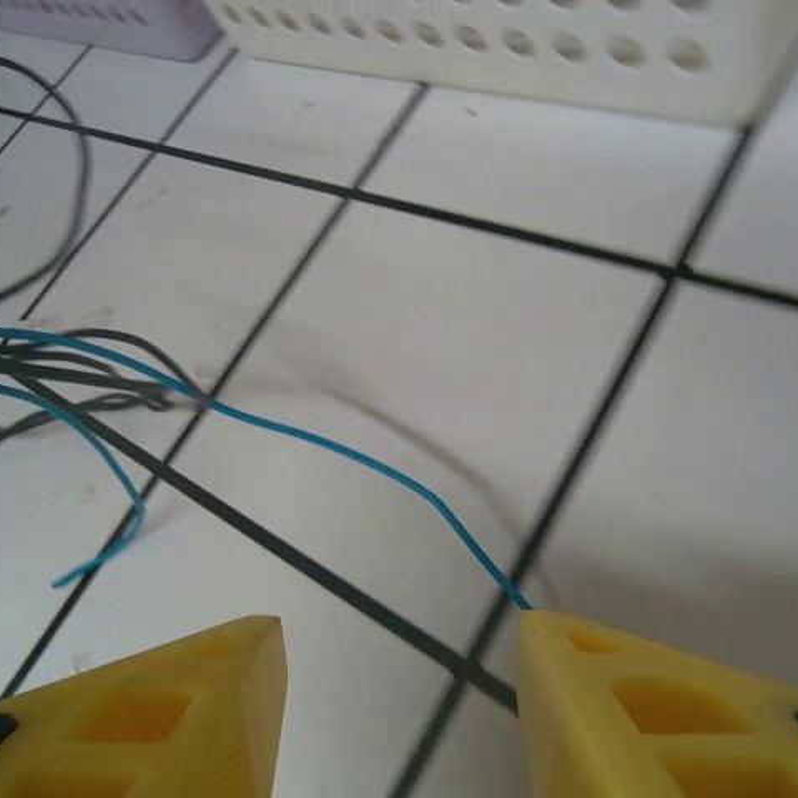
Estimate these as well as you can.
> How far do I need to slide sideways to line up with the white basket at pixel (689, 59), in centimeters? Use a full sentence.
Laterally, the white basket at pixel (689, 59) lies away from the gripper tips by 6.7 cm to the right.
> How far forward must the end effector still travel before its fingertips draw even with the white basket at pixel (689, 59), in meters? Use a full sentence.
The forward distance from the fingertips along the gripper's pointing direction to the white basket at pixel (689, 59) is 0.101 m.
